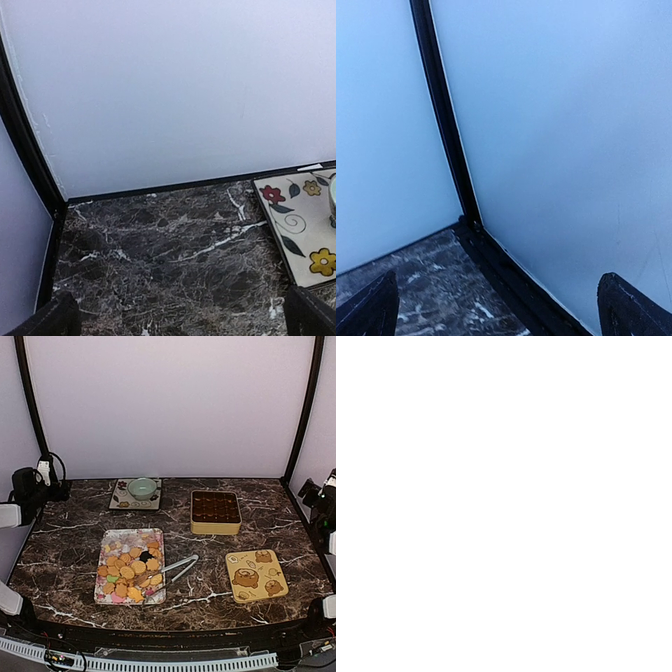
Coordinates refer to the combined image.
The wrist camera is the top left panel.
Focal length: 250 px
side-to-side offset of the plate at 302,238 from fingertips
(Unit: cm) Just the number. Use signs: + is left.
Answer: -17.4
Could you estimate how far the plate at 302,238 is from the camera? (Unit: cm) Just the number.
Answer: 32.1
